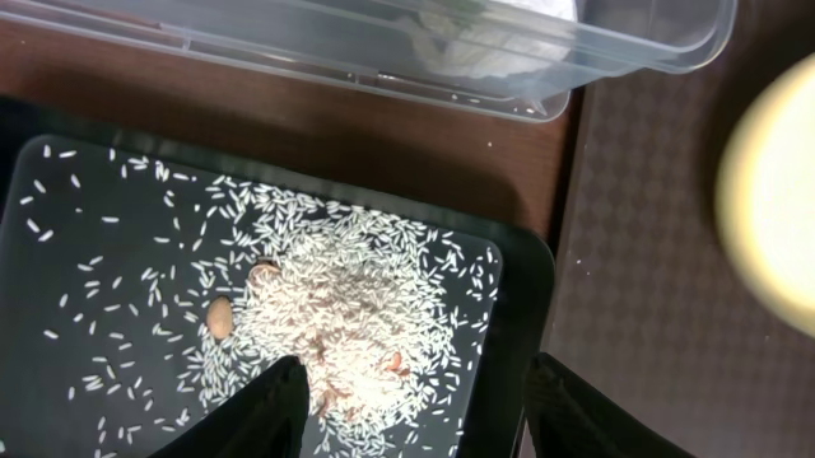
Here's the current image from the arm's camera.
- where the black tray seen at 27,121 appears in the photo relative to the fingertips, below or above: Above.
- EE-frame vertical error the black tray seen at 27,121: 4 cm up.
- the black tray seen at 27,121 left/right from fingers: 16 cm left.
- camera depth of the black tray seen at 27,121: 18 cm.
